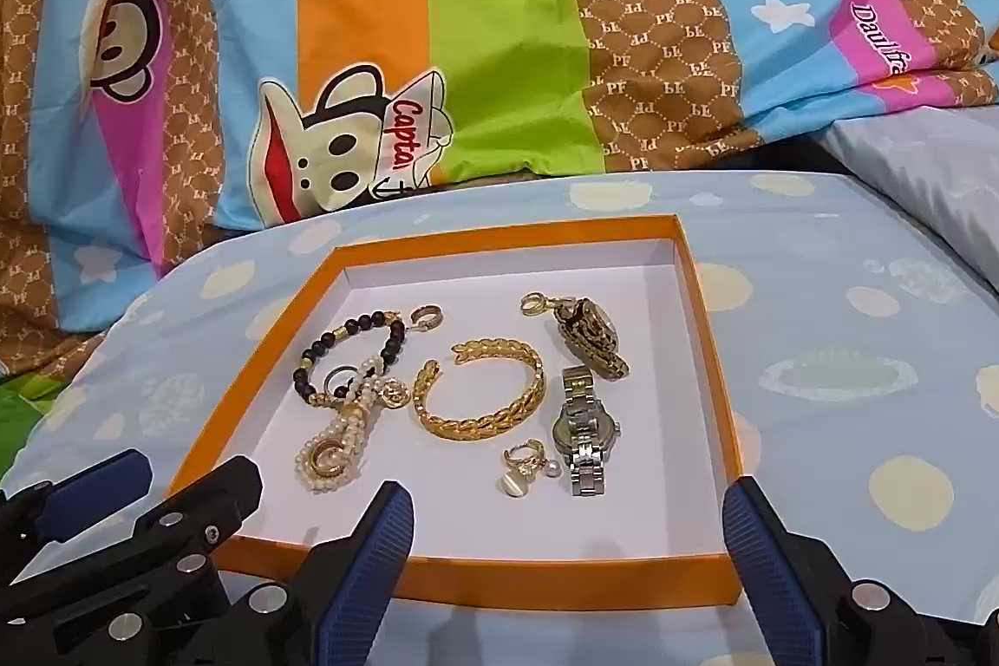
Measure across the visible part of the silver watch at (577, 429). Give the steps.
Real size: about 2.5 cm
Opposite edges: (554, 425), (617, 437)
Apparent size = sqrt((617 - 554)^2 + (437 - 425)^2) = 64 px
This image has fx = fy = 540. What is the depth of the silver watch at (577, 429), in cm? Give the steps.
Depth = focal length * real size / apparent size = 540 * 2.5 / 64 = 21.1 cm
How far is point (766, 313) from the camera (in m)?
0.261
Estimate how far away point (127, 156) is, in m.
0.459
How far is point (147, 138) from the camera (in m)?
0.468
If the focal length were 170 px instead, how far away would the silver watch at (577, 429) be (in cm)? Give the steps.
Depth = focal length * real size / apparent size = 170 * 2.5 / 64 = 6.6 cm
